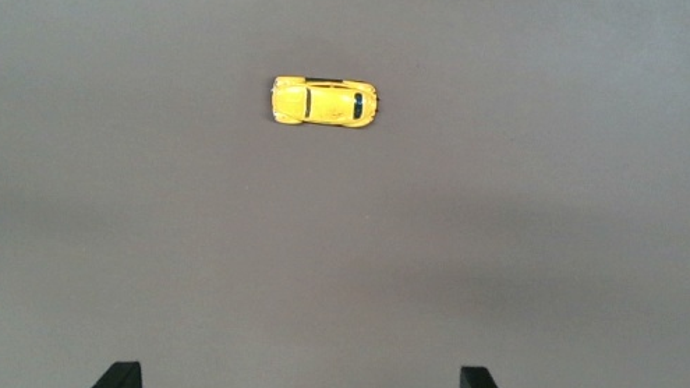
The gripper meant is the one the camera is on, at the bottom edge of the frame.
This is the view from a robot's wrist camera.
### Does the yellow beetle car at (x=301, y=101) lie closer than 20 centimeters to the tips of the claw? Return a boolean.
false

